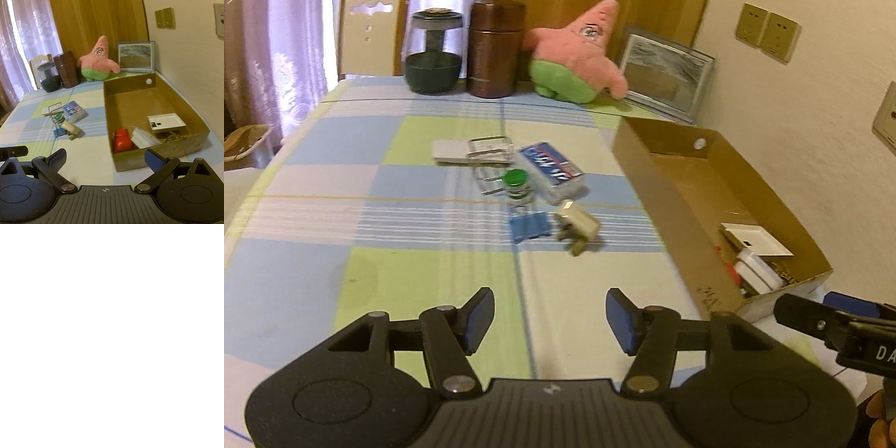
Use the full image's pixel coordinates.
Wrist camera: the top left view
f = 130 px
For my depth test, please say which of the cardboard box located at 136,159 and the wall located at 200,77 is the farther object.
the wall
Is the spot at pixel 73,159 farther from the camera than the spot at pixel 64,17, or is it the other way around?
the spot at pixel 64,17
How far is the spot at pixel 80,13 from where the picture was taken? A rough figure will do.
53 cm
